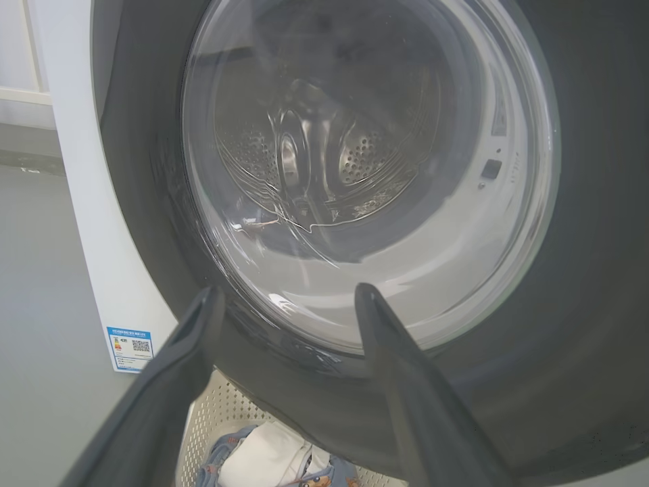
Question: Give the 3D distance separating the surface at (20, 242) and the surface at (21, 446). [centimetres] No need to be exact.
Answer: Roughly 55 cm.

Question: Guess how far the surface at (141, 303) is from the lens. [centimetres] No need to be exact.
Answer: Depth: 46 cm.

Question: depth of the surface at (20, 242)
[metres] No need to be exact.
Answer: 0.77 m.

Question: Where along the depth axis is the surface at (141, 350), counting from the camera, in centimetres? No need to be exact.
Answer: Approximately 52 cm.

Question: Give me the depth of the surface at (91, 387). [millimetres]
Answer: Somewhere near 530 mm.

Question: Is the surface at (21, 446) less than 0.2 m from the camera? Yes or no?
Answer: No

